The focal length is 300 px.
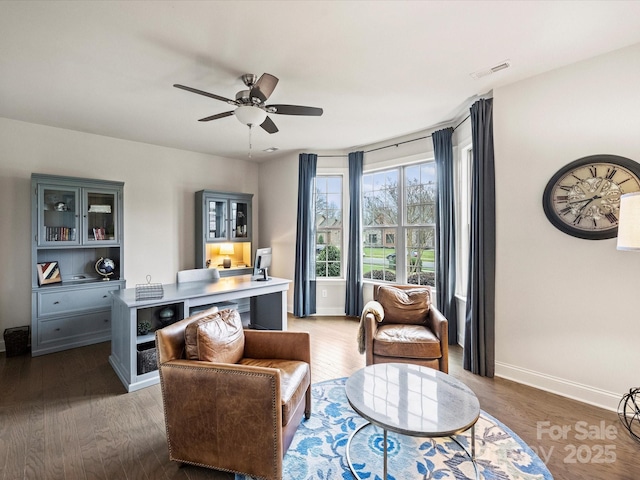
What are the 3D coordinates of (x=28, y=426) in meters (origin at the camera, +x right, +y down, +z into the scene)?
(-2.14, 1.37, 2.22)

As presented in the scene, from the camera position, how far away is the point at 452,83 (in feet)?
9.40

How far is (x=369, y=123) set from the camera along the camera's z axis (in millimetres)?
3902

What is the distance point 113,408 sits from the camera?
2451 mm

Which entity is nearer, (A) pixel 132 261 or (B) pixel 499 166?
(B) pixel 499 166

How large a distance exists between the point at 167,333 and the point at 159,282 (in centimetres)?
341

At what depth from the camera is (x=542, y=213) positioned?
2.73 meters

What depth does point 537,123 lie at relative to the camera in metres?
2.73

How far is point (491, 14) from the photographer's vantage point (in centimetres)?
196

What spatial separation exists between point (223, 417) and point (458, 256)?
325 centimetres

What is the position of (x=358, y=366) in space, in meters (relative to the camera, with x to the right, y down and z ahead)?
(0.41, 1.33, 3.18)

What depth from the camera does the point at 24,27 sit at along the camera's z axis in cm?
208

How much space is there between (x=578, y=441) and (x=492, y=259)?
152cm

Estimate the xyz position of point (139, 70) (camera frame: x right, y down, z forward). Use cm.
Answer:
(-157, -147, 262)

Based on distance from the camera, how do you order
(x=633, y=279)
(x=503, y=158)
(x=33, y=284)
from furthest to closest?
(x=33, y=284) > (x=503, y=158) > (x=633, y=279)

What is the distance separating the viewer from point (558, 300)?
104 inches

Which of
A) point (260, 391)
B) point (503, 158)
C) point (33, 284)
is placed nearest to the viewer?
point (260, 391)

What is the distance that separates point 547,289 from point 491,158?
4.36ft

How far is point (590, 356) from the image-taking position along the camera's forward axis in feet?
8.22

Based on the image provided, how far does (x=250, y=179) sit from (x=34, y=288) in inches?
141

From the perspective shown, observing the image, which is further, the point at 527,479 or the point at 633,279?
the point at 633,279

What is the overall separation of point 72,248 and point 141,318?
1.83 metres

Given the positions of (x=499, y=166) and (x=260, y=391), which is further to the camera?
(x=499, y=166)
